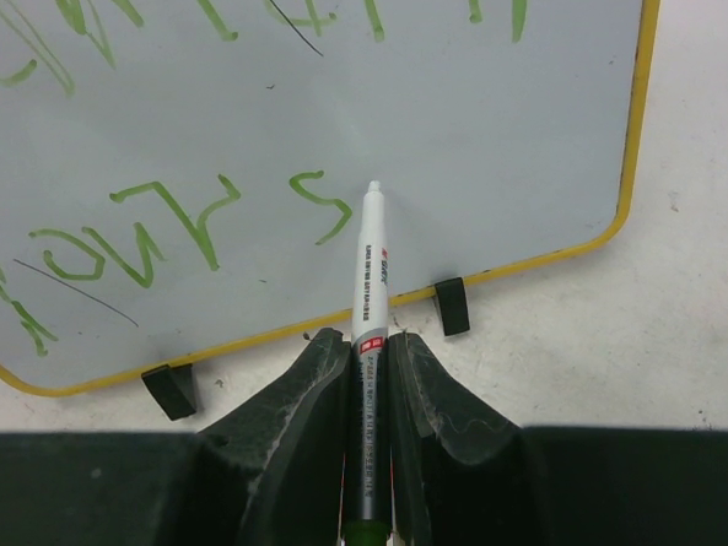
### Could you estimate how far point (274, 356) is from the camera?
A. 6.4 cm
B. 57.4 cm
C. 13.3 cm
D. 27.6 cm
D

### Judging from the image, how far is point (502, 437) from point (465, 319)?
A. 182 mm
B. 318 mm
A

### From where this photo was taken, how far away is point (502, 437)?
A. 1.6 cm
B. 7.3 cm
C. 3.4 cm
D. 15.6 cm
B

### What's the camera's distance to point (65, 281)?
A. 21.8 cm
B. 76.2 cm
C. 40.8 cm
A

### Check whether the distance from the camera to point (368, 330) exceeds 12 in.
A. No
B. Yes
A

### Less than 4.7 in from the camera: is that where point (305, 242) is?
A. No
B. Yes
A

